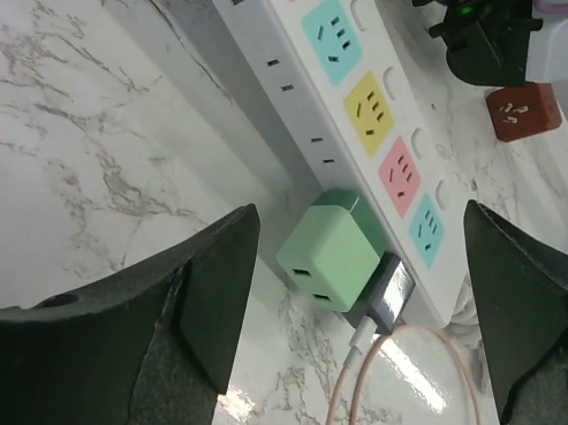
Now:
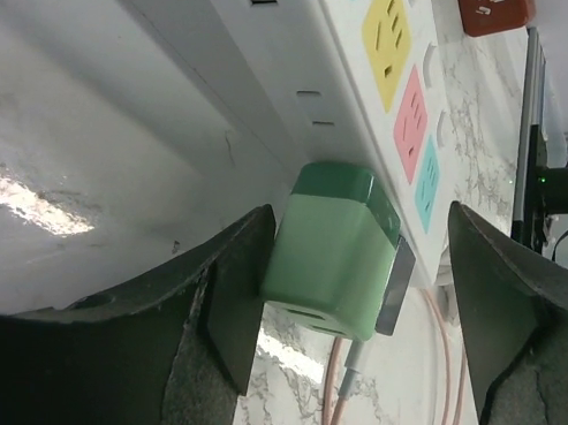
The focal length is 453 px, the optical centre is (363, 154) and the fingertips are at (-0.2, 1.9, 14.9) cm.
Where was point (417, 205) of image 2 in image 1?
[413, 238]
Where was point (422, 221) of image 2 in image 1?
[422, 255]
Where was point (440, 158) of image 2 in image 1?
[443, 216]
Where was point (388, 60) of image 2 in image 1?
[370, 126]
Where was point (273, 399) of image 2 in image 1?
[308, 391]
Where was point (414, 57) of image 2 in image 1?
[398, 131]
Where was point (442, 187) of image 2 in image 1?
[449, 242]
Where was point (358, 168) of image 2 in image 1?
[352, 192]
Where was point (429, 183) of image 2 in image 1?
[428, 229]
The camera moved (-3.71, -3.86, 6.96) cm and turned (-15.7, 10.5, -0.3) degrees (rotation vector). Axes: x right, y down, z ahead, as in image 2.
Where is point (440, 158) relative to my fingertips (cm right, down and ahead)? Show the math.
Match in image 1: (443, 216)
Lens distortion: small
With the camera's turn undone = (443, 216) rotated by (15.7, -10.5, 0.3) degrees = (359, 91)
Shift in x = 359 - 440 = -81 px
Pixels from centre = 359 - 363 = -4 px
Depth = (focal length * move right - pixels from centre * move ahead) / shift = (453 * (-3.71) - (-4) * 6.96) / (-81) = (-1680.63 - (-27.84)) / (-81) = -1652.79 / (-81) = 20.4 cm
Right of the camera = (x - centre x) * depth / focal length = (440 - 363) * 20.4 / 453 = 3.5 cm
Down from the camera = (y - centre y) * depth / focal length = (158 - 154) * 20.4 / 453 = 0.2 cm
Offset = (right, down, depth) - fingertips = (3.5, 0.2, 20.4) - (-0.2, 1.9, 14.9) = (3.7, -1.7, 5.5) cm
Between the fingers? no
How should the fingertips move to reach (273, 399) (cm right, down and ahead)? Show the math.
Match in image 1: (308, 391)
Lens distortion: small
With the camera's turn undone = (308, 391) rotated by (15.7, -10.5, 0.3) degrees = (229, 255)
Shift in y = 255 - 399 = -144 px
Pixels from centre = 255 - 154 = 101 px
Depth = (focal length * move down - pixels from centre * move ahead) / shift = (453 * (-3.86) - 101 * 6.96) / (-144) = (-1748.58 - 702.96) / (-144) = -2451.54 / (-144) = 17.0 cm
Right of the camera = (x - centre x) * depth / focal length = (273 - 363) * 17.0 / 453 = -3.4 cm
Down from the camera = (y - centre y) * depth / focal length = (399 - 154) * 17.0 / 453 = 9.2 cm
Offset = (right, down, depth) - fingertips = (-3.4, 9.2, 17.0) - (-0.2, 1.9, 14.9) = (-3.2, 7.3, 2.1) cm
Between the fingers? no
